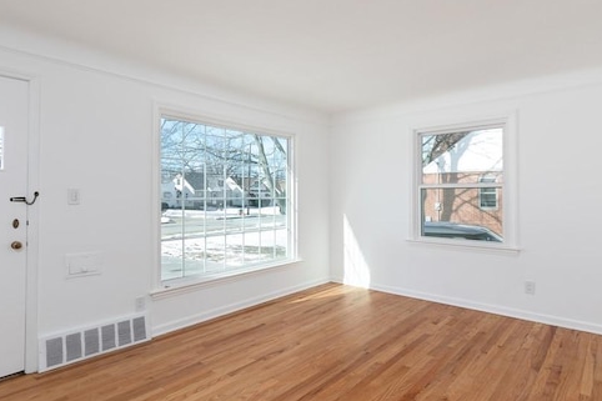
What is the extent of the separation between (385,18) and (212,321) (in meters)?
3.05

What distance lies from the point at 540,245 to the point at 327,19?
3043 mm

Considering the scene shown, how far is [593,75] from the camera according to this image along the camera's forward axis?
3412 millimetres

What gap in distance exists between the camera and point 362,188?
4.95 metres

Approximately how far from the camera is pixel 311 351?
2987 millimetres

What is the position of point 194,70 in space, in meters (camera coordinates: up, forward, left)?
(1.19, 3.31, 0.98)

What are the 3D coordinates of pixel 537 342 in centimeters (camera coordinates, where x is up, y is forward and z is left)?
(-120, 325, -199)

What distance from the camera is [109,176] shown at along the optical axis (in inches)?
117

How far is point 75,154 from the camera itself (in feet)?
9.11

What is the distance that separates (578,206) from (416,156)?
1652mm

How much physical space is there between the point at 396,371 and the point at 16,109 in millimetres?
3256

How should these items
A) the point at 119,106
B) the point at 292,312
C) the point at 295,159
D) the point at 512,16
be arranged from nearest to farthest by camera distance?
the point at 512,16 → the point at 119,106 → the point at 292,312 → the point at 295,159

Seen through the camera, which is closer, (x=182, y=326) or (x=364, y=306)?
(x=182, y=326)

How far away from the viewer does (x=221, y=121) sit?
12.6ft

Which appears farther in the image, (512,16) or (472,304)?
(472,304)

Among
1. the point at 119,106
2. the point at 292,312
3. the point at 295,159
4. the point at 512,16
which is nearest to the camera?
the point at 512,16

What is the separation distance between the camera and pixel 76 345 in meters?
2.76

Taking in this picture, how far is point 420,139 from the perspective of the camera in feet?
15.0

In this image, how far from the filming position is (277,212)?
4.67 m

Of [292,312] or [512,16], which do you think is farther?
[292,312]

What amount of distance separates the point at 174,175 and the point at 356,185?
2.47 m

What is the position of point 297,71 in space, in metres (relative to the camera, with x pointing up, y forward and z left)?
(1.19, 3.39, 0.03)

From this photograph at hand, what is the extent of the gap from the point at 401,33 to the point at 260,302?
310 cm
